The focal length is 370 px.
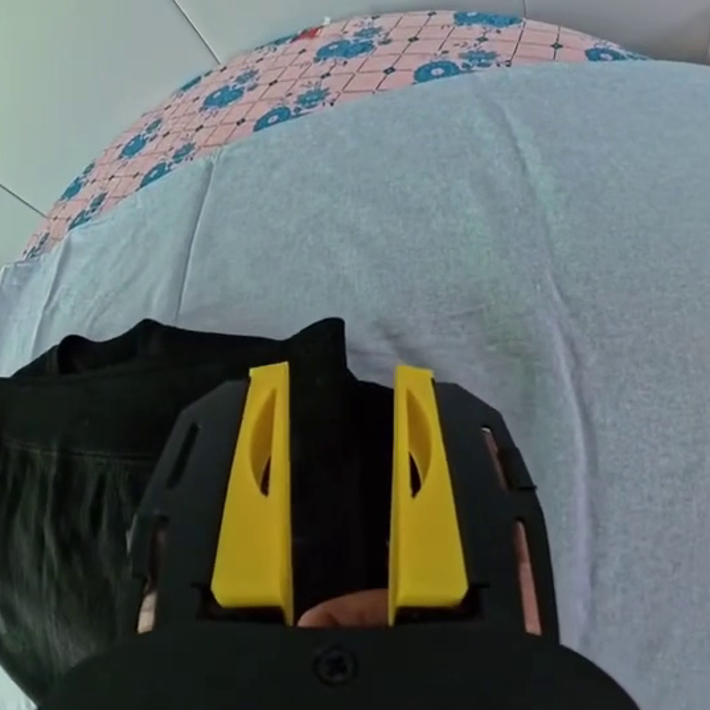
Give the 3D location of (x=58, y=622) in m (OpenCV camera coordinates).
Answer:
(-0.320, 0.280, 0.247)

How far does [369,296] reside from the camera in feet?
0.93

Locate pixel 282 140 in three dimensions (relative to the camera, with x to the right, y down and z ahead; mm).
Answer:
(-85, -259, 399)

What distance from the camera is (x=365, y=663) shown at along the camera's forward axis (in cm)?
4.2

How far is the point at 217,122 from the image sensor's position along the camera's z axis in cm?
49.0

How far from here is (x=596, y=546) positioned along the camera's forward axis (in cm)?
17.4

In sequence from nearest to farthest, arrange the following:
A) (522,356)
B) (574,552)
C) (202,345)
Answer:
(574,552), (522,356), (202,345)

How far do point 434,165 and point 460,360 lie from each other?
0.19 meters

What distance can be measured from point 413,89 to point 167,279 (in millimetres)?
354

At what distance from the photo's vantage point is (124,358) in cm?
33.6

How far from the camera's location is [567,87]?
11.67 inches

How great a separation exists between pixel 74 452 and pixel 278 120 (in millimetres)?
470

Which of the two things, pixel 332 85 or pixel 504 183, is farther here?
pixel 332 85

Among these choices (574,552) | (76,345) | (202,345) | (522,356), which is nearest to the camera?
(574,552)

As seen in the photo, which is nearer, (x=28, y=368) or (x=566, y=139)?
(x=566, y=139)

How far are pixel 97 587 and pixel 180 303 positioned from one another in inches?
11.63

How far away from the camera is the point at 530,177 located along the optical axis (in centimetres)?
27.3

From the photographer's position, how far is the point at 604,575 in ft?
0.55

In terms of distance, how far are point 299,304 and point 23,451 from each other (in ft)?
1.40

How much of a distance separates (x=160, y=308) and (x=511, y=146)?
0.38 metres

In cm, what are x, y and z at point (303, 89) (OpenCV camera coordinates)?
(-7.0, -37.6, 44.3)

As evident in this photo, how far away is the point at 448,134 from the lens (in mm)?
318
